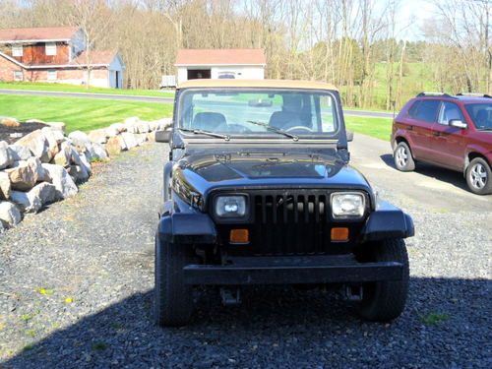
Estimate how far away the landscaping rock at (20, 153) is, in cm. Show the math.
Opposite edges: (11, 152), (31, 152)
Real size ≈ 28.0 cm
Size in pixels = 31 − 11 = 20 px
Focal length ≈ 580 px
Distance = focal length × real size ÷ size in pixels = 580 × 28.0 ÷ 20 = 812.0 cm
